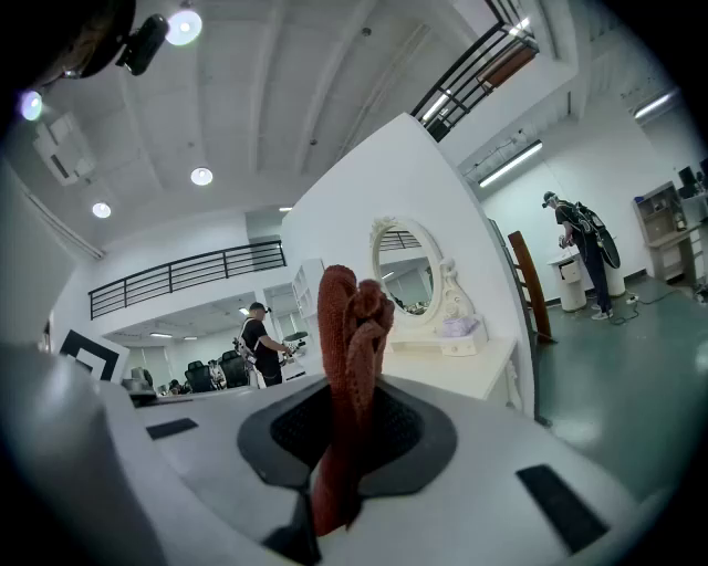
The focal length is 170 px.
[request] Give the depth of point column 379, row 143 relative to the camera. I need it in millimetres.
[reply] 850
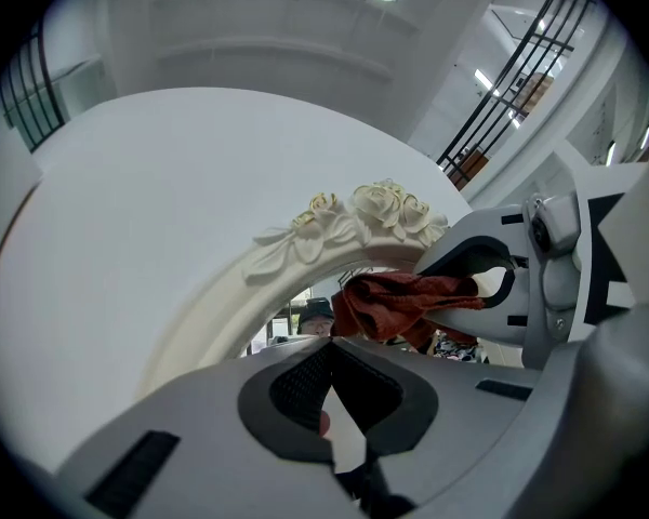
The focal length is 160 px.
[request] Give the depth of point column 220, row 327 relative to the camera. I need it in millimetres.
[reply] 93
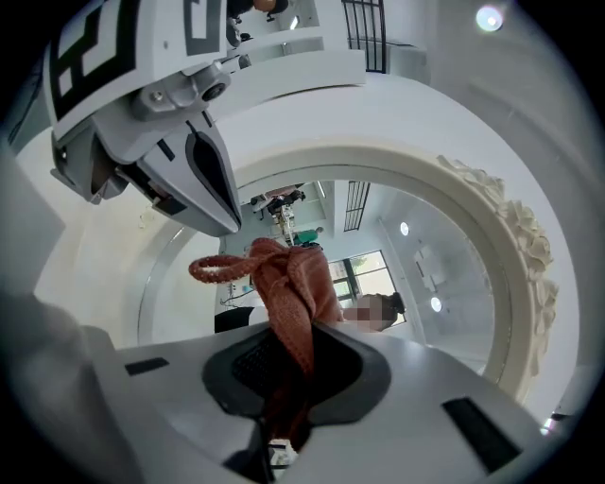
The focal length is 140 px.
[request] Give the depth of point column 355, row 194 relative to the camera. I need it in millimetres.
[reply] 4851
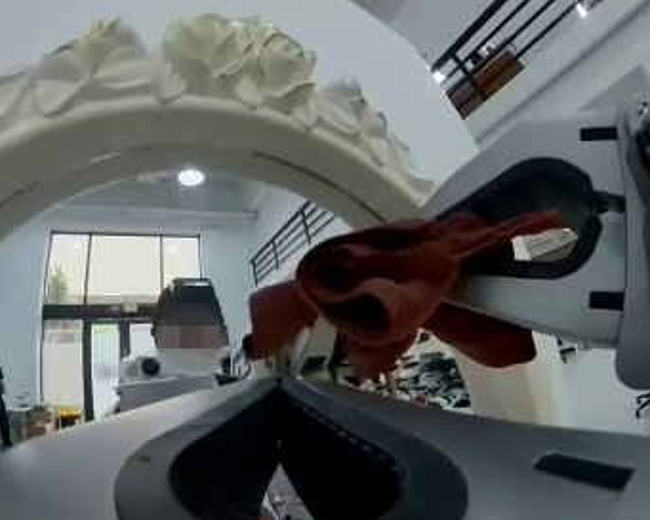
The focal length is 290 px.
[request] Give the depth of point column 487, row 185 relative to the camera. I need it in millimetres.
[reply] 127
